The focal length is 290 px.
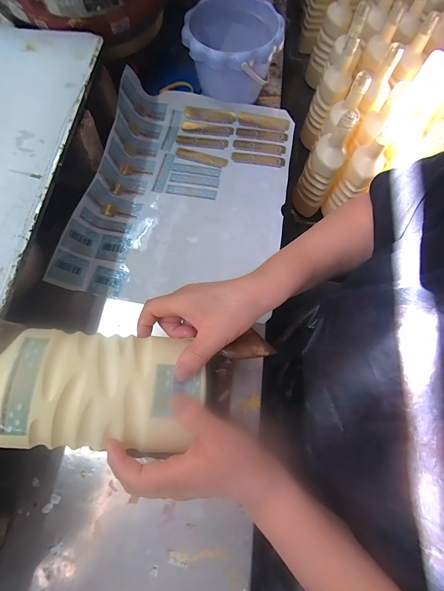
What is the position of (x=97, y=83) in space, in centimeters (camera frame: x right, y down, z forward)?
(-17.4, -29.6, 40.3)

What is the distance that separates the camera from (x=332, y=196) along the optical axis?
68.7 cm

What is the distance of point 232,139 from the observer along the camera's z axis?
0.52 metres

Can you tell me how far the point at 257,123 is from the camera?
52.2 centimetres

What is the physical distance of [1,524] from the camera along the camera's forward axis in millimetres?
325

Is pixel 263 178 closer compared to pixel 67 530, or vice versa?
pixel 67 530

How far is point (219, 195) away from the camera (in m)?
0.47

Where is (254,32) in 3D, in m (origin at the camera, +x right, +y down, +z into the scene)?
(0.055, -0.447, 0.491)

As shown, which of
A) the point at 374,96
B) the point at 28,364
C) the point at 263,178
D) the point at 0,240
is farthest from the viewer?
the point at 374,96

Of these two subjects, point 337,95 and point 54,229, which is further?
point 337,95

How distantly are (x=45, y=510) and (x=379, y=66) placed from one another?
111.4 cm

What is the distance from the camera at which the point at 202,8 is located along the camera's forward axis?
0.48 metres

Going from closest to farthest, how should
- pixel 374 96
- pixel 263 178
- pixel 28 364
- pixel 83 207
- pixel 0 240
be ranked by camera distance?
pixel 28 364 < pixel 0 240 < pixel 83 207 < pixel 263 178 < pixel 374 96

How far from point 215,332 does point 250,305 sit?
0.141ft

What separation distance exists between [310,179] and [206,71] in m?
0.31

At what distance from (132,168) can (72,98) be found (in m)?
0.13

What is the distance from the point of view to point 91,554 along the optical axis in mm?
333

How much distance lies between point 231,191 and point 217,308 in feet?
0.90

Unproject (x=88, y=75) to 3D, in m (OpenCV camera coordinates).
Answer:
(-0.175, -0.288, 0.379)

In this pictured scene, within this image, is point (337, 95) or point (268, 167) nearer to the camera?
point (268, 167)

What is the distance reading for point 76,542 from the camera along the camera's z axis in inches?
13.22

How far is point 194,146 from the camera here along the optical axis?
0.51 metres

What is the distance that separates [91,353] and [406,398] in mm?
263
